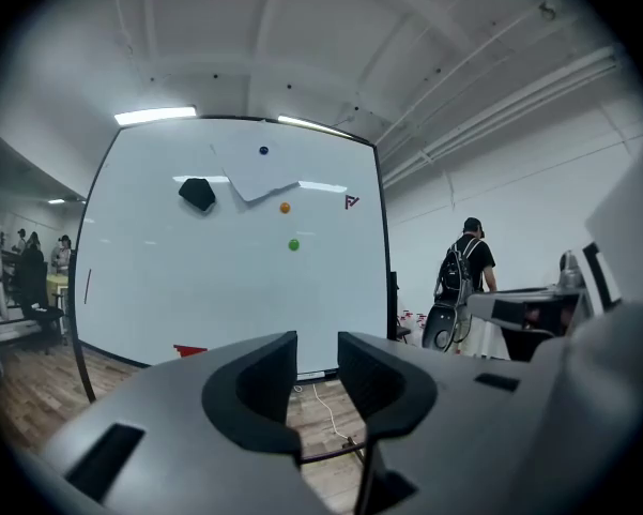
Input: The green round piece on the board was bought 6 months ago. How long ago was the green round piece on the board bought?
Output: It was bought 6 months ago.
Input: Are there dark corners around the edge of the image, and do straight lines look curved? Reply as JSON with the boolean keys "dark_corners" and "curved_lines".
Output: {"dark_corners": true, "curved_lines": true}
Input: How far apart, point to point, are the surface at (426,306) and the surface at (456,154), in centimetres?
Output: 255 cm
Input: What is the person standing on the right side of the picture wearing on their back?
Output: The person is wearing a backpack.
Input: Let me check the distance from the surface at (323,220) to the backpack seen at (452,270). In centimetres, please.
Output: 134 cm
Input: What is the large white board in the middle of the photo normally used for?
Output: It is normally used for writing and drawing on with erasable markers.
